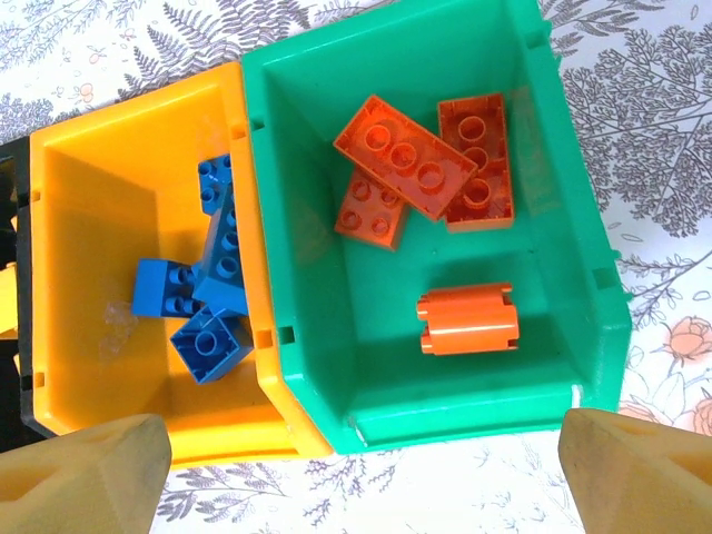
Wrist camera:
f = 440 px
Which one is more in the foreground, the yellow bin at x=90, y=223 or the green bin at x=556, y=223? green bin
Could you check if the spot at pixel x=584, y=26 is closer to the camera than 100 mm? no
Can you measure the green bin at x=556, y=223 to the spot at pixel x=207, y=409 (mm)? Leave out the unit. 210
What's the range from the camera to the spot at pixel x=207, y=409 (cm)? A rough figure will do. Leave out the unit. 25
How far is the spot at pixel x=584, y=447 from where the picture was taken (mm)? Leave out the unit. 85
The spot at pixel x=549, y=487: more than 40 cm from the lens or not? no
